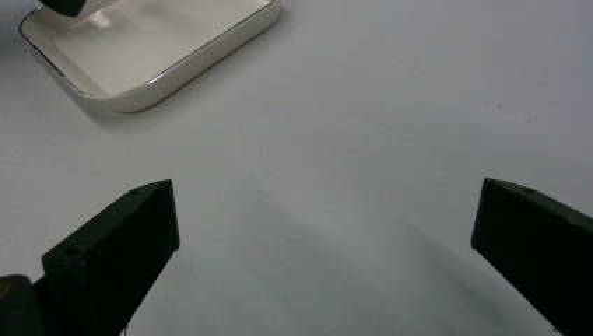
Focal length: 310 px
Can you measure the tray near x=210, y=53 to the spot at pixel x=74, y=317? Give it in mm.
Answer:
Roughly 156 mm.
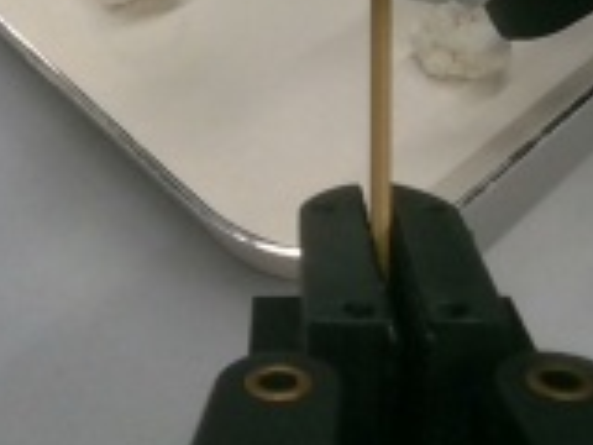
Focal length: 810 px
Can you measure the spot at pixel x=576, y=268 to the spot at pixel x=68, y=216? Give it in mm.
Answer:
Roughly 102 mm.
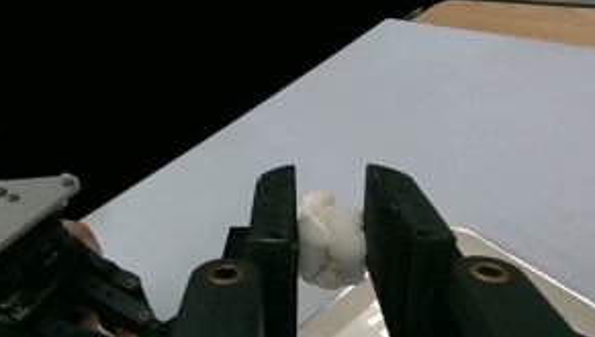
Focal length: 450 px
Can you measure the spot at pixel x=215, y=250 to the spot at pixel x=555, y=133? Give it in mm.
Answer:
Roughly 280 mm.
